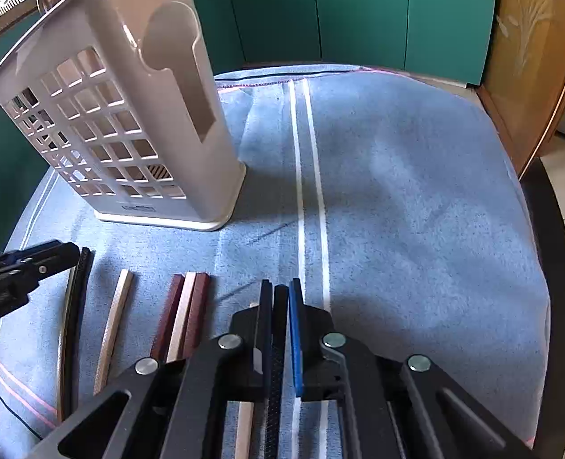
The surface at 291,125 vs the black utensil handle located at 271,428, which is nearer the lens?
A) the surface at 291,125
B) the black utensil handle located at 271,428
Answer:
B)
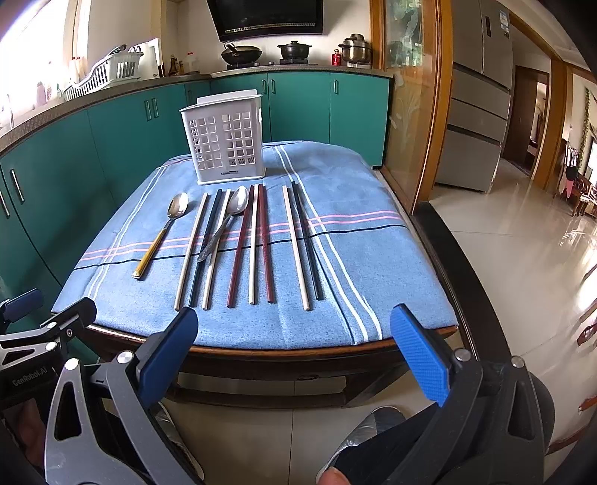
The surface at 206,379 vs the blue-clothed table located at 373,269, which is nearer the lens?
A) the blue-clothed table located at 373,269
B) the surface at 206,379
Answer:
A)
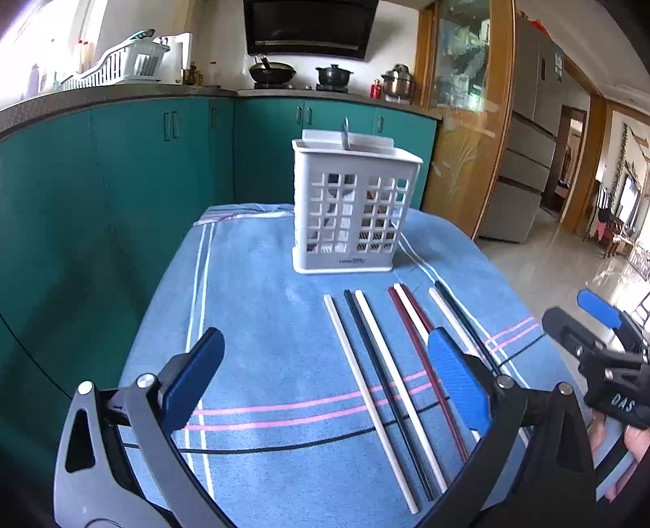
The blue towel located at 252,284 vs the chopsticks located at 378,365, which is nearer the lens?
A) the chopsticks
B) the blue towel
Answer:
A)
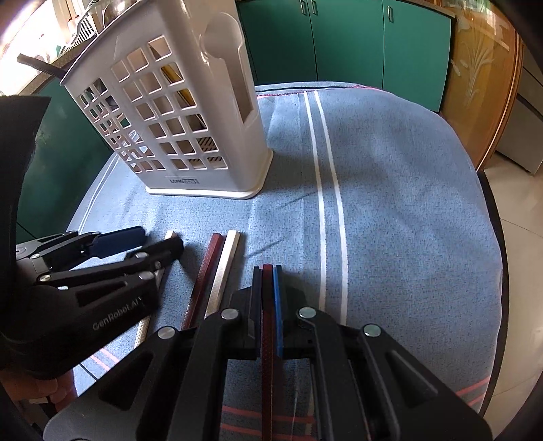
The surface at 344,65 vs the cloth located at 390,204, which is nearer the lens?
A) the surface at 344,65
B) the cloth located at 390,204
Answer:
B)
